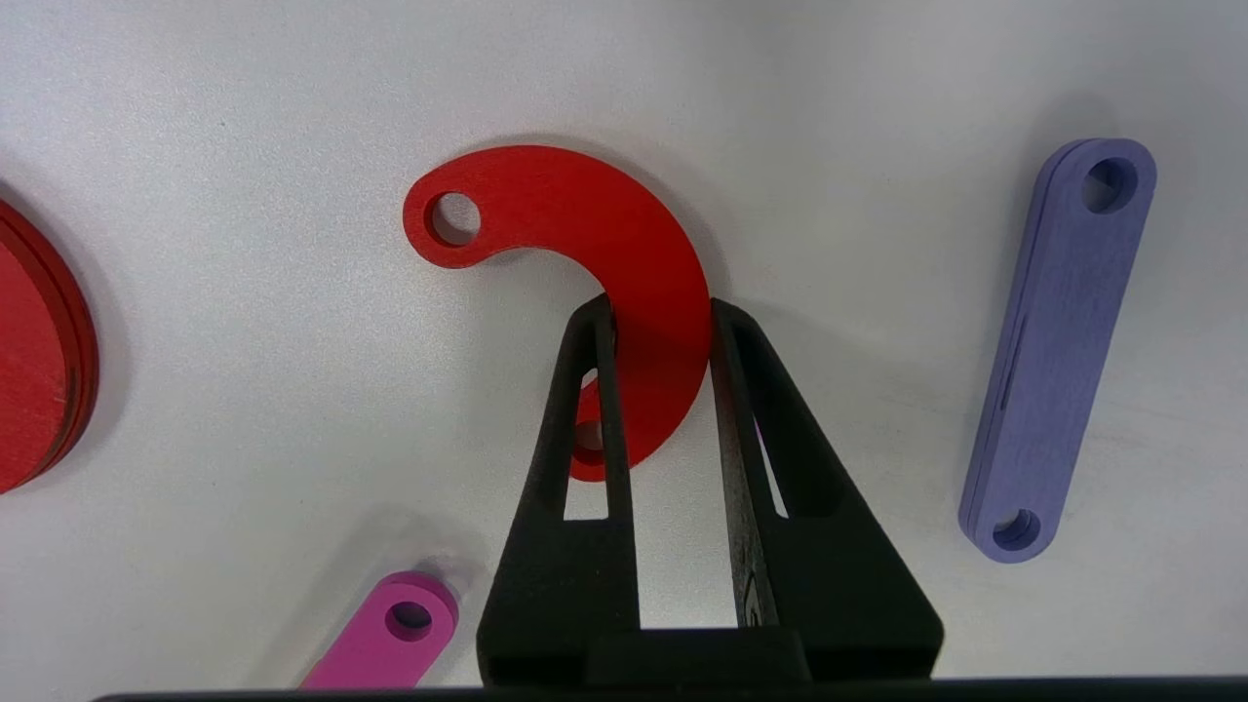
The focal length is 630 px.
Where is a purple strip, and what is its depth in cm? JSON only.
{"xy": [1058, 350], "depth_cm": 12.2}
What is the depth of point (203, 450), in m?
0.134
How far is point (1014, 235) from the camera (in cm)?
12.4
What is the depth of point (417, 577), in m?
0.134
